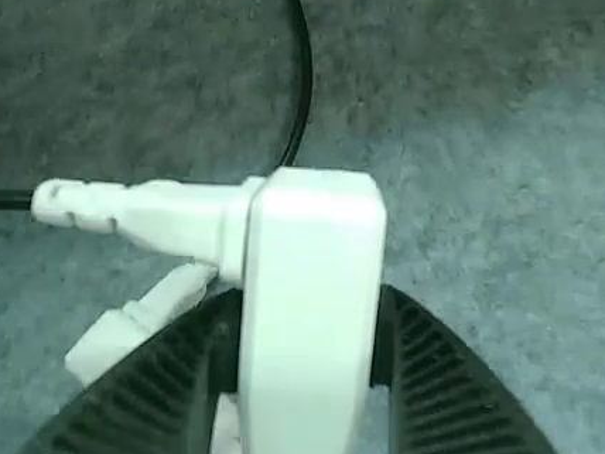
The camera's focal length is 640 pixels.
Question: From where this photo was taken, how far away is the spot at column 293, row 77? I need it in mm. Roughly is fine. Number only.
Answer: 243

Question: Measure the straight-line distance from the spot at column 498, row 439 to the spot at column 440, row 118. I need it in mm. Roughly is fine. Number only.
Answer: 161

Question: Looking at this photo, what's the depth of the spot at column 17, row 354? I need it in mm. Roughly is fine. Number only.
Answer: 217

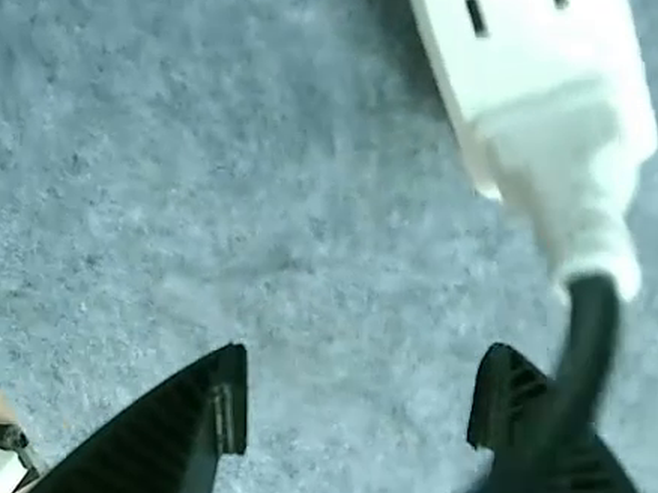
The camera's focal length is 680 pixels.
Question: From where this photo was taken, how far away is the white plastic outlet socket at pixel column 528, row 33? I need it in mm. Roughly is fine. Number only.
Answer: 129

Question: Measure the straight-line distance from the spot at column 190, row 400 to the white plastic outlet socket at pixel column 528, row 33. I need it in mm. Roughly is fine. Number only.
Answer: 90

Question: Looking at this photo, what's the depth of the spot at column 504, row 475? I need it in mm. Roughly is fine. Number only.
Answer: 94

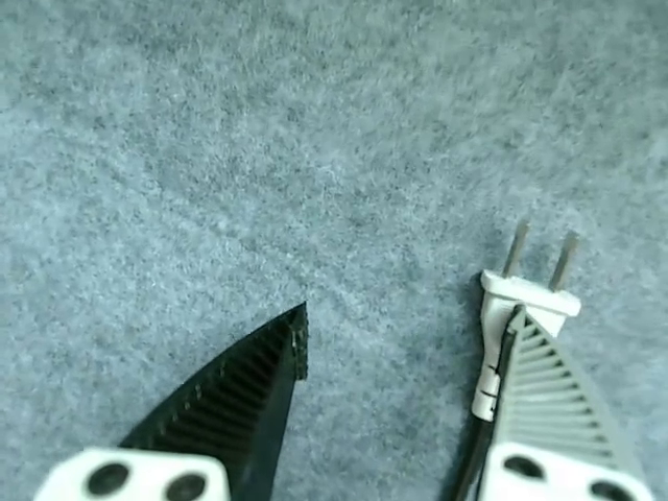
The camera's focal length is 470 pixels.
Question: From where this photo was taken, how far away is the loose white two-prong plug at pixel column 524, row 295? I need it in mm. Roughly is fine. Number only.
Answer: 112

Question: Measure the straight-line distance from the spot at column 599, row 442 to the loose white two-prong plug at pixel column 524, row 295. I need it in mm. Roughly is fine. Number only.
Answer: 40

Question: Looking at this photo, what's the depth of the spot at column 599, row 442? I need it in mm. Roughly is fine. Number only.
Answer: 79

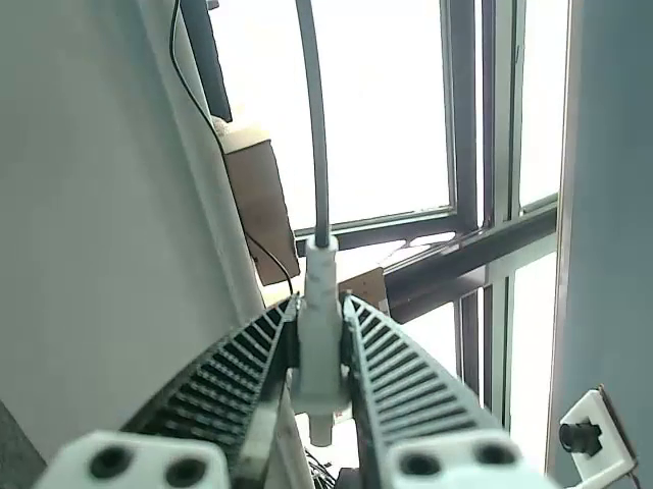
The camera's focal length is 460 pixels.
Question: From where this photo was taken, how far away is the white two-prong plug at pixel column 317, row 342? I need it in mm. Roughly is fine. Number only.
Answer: 117

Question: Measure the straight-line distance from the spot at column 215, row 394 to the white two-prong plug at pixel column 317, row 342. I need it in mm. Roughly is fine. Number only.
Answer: 33

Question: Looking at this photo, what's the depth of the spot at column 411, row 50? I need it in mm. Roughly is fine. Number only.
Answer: 719

